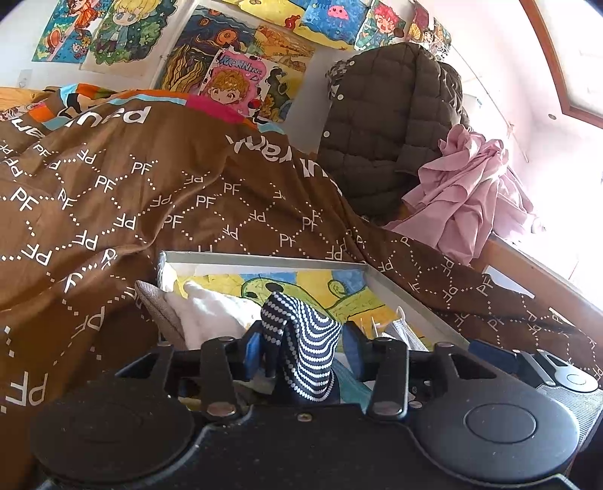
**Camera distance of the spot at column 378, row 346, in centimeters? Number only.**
9.8

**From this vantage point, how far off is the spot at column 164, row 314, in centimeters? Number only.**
16.2

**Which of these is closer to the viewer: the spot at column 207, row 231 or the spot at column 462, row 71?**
spot at column 207, row 231

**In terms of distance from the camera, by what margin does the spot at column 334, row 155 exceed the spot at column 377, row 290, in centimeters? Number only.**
36.3

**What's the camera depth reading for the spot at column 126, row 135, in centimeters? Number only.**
39.4

